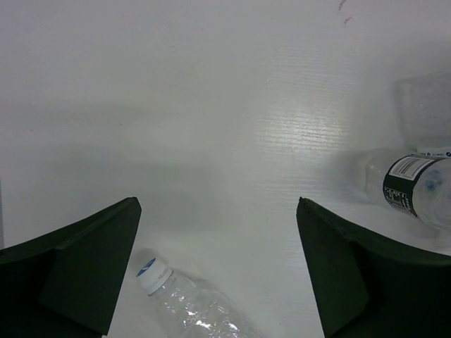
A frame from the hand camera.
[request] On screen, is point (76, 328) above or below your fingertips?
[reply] Point (76, 328) appears below the fingertips in the shot.
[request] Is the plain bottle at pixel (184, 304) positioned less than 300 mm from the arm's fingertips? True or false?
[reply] true
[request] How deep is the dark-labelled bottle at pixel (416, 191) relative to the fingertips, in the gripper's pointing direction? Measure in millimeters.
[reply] Moving straight along its axis, the tool tip reaches the level of the dark-labelled bottle at pixel (416, 191) after 44 mm.
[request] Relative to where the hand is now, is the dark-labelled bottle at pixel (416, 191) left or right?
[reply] Measured against the claw, the dark-labelled bottle at pixel (416, 191) lies right.
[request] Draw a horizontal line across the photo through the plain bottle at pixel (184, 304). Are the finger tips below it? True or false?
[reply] False.
